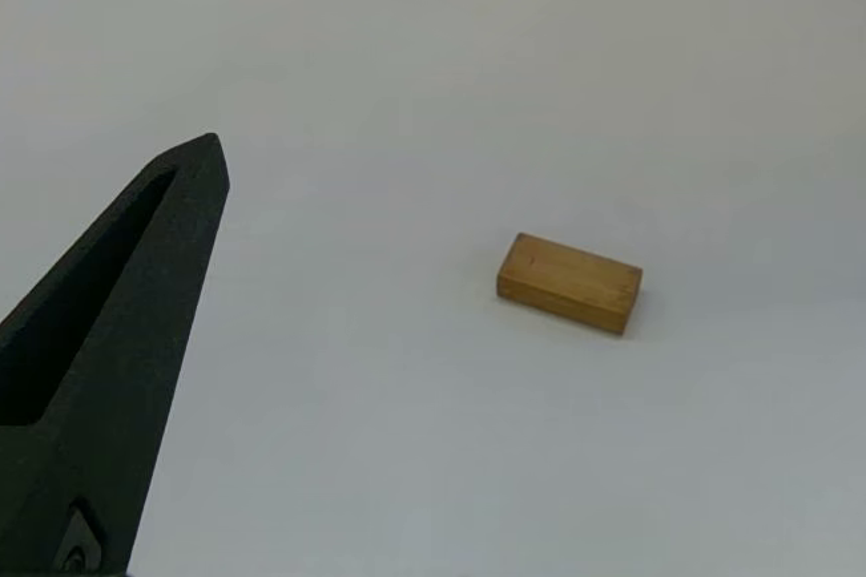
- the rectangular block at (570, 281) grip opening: 3.0 cm
